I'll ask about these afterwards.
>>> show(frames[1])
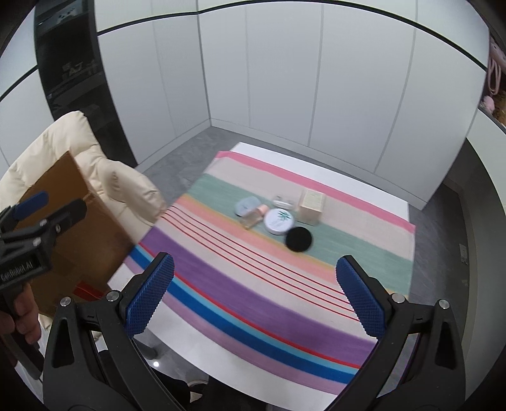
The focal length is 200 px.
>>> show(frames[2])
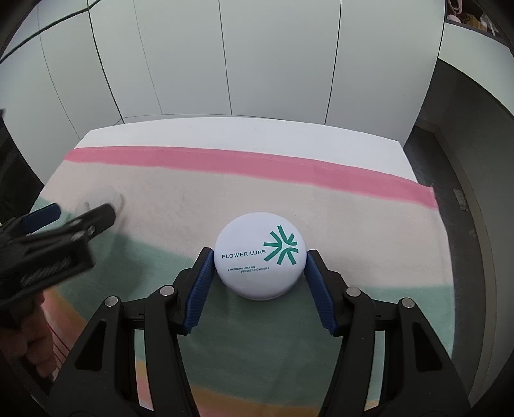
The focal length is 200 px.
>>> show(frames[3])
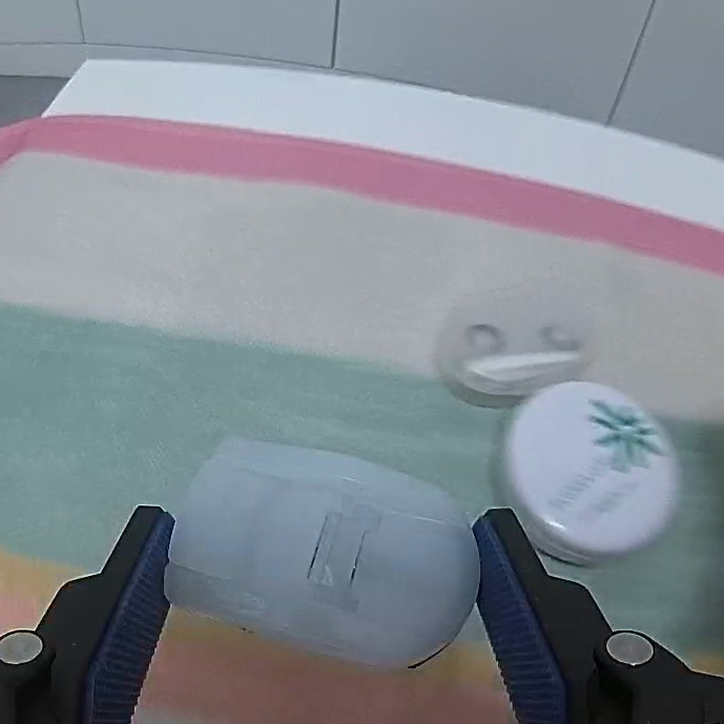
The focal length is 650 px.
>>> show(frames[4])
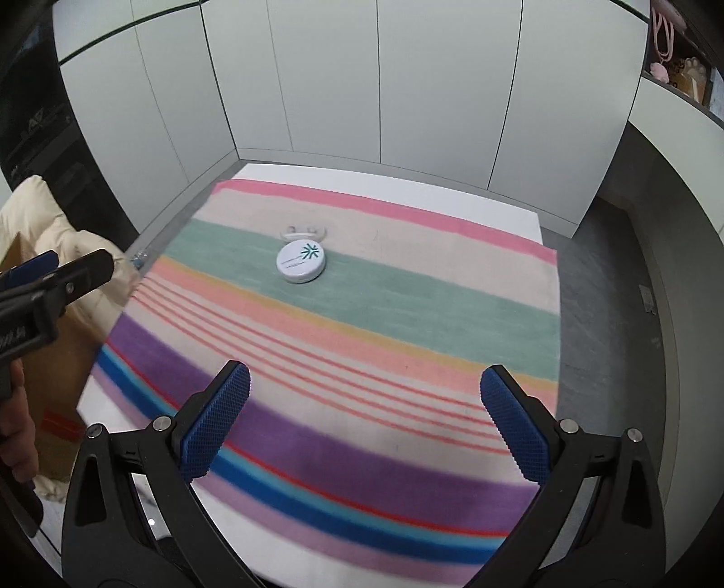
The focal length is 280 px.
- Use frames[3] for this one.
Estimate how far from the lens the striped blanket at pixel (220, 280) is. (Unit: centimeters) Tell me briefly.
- The distance between the lens and the striped blanket at pixel (220, 280) is 22.2 cm.
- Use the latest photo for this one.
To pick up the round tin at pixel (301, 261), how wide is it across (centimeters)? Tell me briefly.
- The breadth of the round tin at pixel (301, 261) is about 5.6 cm.
